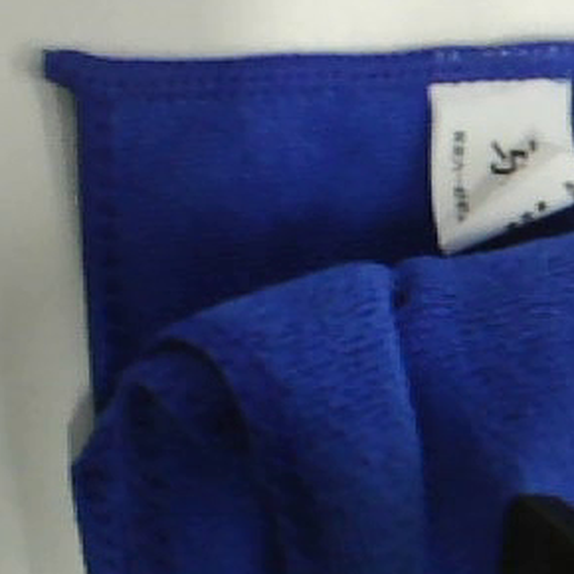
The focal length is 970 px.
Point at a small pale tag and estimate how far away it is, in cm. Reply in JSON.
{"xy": [499, 167], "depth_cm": 16.3}
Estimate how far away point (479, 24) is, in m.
0.16
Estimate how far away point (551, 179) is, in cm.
16.4
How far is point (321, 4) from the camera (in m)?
0.15
